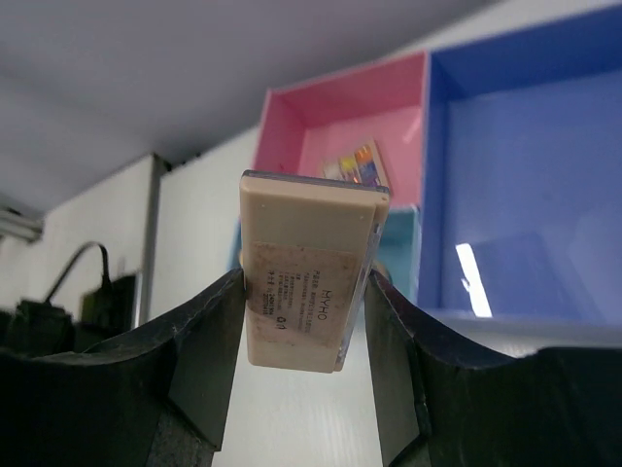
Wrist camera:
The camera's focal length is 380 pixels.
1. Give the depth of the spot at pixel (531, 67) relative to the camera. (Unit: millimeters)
320 mm
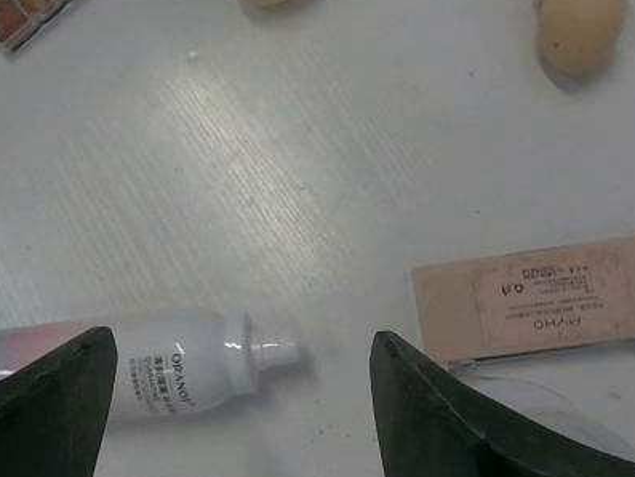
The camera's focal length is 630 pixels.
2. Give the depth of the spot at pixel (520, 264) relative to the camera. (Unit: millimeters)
272 mm
